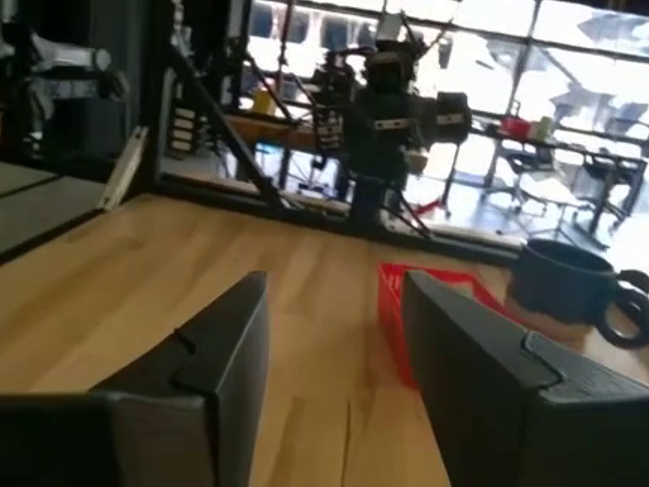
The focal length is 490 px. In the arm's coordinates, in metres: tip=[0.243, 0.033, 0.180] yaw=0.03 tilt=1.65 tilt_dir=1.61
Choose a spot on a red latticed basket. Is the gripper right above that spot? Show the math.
Red latticed basket: at (391, 271)
Going straight down, the gripper lands: below the picture
Gap right in the picture ≈ 0.108 m
Gap up in the picture ≈ 0.388 m
Picture right, in the arm's axes = (cos(yaw), sin(yaw)) = (cos(0.03), sin(0.03)) = (1.000, 0.030)
Picture up, in the arm's axes = (-sin(yaw), cos(yaw)) = (-0.030, 1.000)
Move = gap right * picture right + gap up * picture up = 0.108 * (1.000, 0.030) + 0.388 * (-0.030, 1.000) = (0.096, 0.391) m
New position = tip + move = (0.243, 0.033) + (0.096, 0.391) = (0.339, 0.424) m
Distance to move = sqrt(0.096^2 + 0.391^2) = 0.403 m
Lined up (within 0.02 m)? 0.403 >= 0.02, so no
